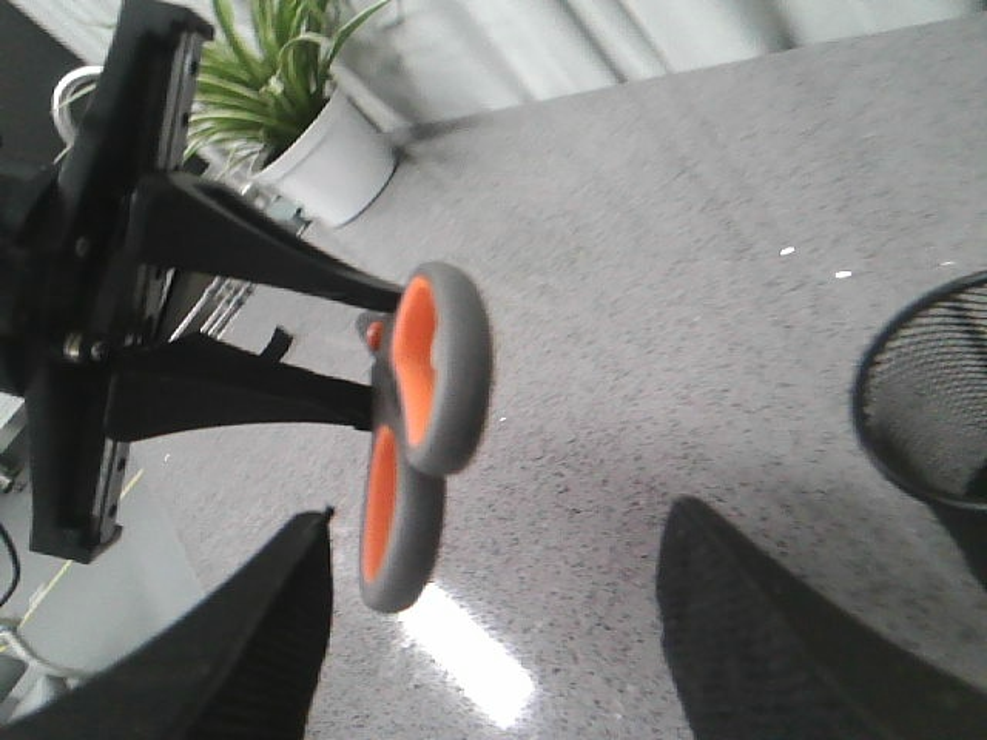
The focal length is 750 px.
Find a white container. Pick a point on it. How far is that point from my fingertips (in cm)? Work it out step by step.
Where the fingertips would meet: at (503, 558), depth ≈ 11.7 cm
White container: at (333, 170), depth ≈ 101.6 cm
Ahead = object depth - fingertip depth = 101.6 - 11.7 = 89.9 cm
Right of the fingertips ≈ -22.3 cm
Down from the fingertips ≈ -27.8 cm
Straight-line distance = sqrt(ahead^2 + right^2 + down^2) = sqrt(89.9^2 + (-22.3)^2 + (-27.8)^2) = 96.7 cm
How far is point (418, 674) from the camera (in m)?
0.440
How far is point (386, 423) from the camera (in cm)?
20.8
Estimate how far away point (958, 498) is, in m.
0.219
